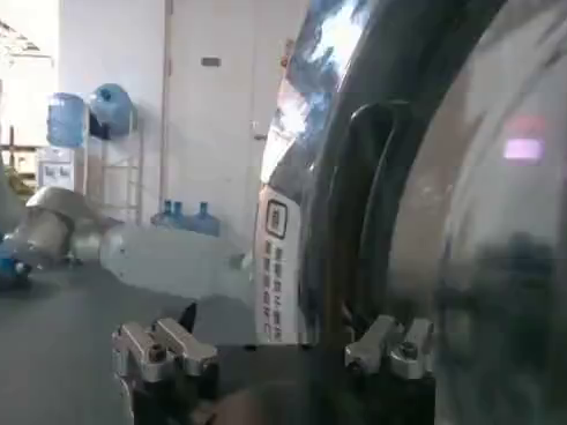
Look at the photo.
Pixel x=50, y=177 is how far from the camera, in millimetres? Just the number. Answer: 2526
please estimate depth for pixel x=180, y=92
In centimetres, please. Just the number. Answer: 276
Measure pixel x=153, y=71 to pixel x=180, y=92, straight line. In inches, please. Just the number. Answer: 10
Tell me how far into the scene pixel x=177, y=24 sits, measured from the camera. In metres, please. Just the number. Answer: 2.73
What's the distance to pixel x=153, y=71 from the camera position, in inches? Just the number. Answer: 107
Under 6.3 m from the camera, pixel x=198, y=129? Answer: yep
